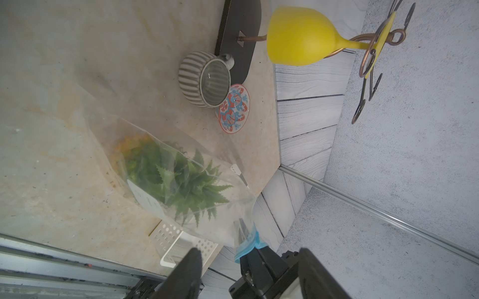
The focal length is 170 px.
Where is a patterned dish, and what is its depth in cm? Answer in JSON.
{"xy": [233, 108], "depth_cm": 45.9}
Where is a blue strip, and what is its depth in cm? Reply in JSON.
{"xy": [249, 244], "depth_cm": 20.7}
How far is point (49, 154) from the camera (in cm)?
24.4
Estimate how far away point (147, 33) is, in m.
0.28
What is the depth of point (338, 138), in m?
0.69
